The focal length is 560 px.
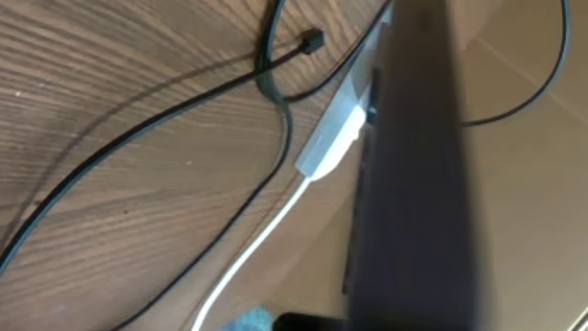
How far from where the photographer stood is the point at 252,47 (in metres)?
0.329

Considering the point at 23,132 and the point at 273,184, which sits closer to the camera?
the point at 23,132

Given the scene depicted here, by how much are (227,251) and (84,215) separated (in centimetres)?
27.7

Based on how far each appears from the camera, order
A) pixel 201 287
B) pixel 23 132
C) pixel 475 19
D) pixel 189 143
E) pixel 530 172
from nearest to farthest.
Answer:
pixel 23 132 → pixel 189 143 → pixel 201 287 → pixel 475 19 → pixel 530 172

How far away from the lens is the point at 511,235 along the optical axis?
0.885 m

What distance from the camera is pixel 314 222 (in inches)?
33.60

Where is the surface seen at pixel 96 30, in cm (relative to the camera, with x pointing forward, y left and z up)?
(22.5, 7.3, 5.1)

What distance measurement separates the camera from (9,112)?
222mm

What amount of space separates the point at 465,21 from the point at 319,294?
51.7 cm

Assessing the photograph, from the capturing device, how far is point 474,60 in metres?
0.912

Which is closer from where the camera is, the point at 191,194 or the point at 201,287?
the point at 191,194

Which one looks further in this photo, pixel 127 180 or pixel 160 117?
pixel 127 180

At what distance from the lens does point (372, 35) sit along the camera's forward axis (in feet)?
1.553

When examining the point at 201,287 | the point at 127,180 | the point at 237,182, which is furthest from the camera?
the point at 201,287

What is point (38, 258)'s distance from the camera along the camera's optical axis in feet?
1.012

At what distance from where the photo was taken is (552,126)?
2.850 feet

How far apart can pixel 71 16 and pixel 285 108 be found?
0.750ft

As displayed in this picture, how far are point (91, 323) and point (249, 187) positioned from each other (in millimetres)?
159

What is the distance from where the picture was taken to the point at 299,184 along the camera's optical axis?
615mm

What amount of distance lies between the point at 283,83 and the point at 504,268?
2.126ft

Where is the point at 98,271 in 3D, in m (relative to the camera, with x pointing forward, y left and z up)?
(0.373, 0.120, -0.067)

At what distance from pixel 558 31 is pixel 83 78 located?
2.767ft

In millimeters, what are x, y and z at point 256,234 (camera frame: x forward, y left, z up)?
(616, 38, -74)
